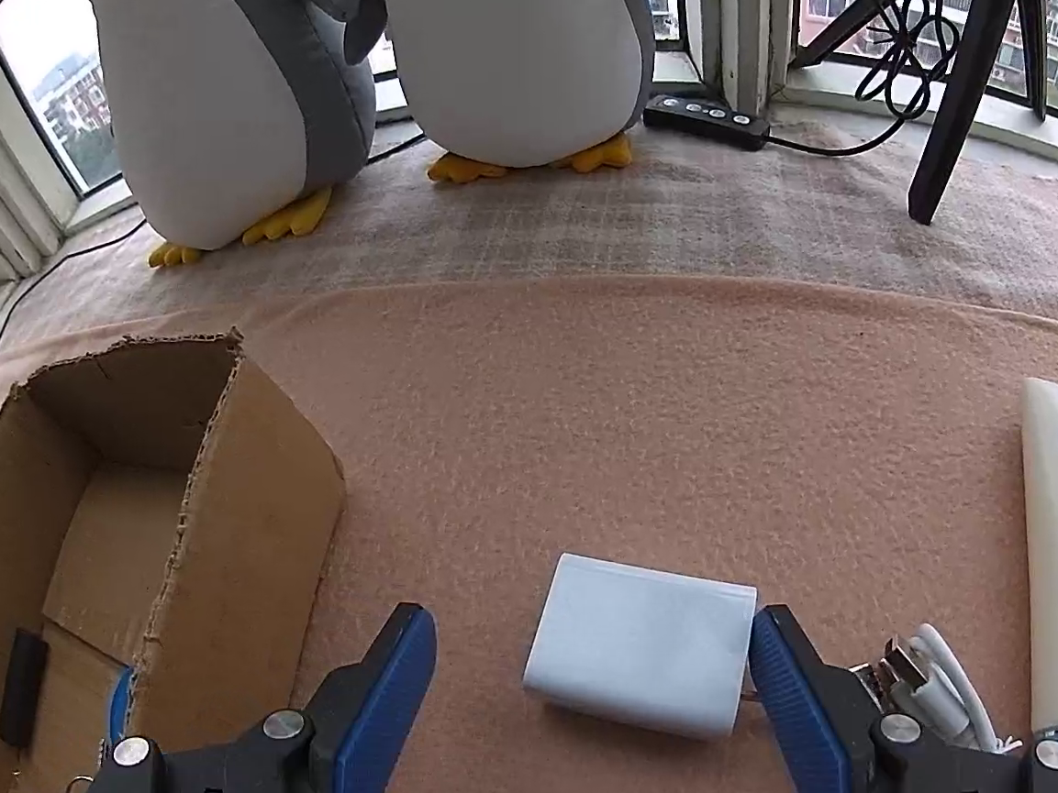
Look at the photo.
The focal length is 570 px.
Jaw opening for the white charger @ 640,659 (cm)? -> approximately 4.6 centimeters
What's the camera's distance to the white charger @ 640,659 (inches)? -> approximately 4.5 inches
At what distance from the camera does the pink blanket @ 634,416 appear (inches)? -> approximately 6.8 inches
